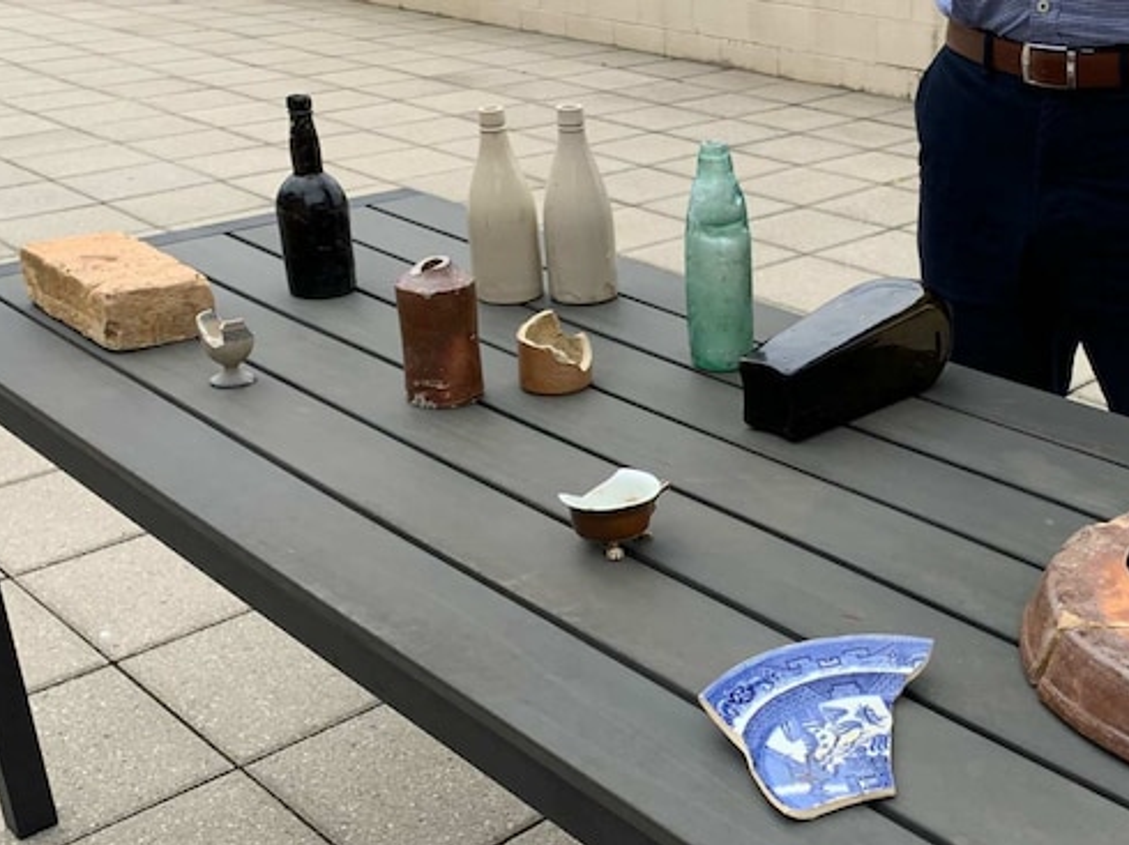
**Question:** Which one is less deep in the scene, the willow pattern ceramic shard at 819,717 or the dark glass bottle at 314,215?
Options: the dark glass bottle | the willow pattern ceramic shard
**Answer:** the willow pattern ceramic shard

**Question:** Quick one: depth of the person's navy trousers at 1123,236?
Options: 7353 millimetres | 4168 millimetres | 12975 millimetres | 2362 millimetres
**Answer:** 2362 millimetres

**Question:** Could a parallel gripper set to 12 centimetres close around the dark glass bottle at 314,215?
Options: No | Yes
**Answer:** Yes

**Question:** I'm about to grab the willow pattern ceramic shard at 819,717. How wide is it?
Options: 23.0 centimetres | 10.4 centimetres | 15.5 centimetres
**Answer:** 15.5 centimetres

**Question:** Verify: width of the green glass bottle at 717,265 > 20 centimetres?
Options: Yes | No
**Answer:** No

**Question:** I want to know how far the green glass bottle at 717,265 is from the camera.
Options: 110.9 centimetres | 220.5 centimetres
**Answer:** 220.5 centimetres

